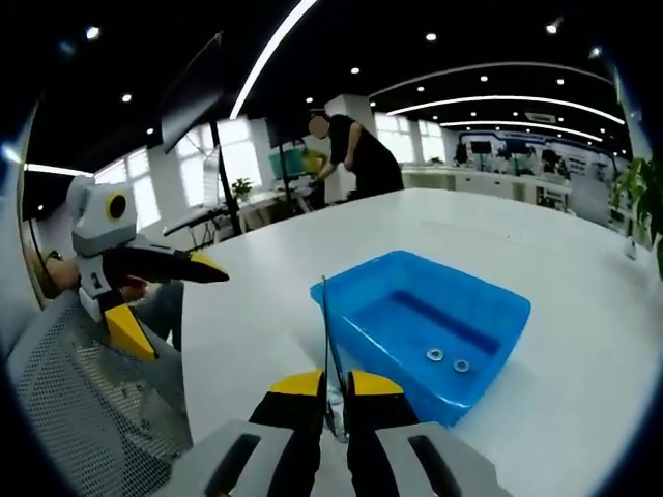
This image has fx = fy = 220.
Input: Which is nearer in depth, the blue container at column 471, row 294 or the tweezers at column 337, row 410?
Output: the tweezers
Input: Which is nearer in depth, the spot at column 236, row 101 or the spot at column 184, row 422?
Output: the spot at column 184, row 422
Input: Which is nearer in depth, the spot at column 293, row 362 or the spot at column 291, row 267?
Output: the spot at column 293, row 362
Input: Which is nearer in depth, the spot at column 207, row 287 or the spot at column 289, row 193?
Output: the spot at column 207, row 287
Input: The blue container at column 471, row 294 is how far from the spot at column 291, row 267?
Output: 29.9 cm
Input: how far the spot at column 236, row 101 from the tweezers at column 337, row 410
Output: 407.6 cm
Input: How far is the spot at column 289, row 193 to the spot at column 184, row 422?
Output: 189.2 cm
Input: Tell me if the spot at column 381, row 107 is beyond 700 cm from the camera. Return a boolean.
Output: false
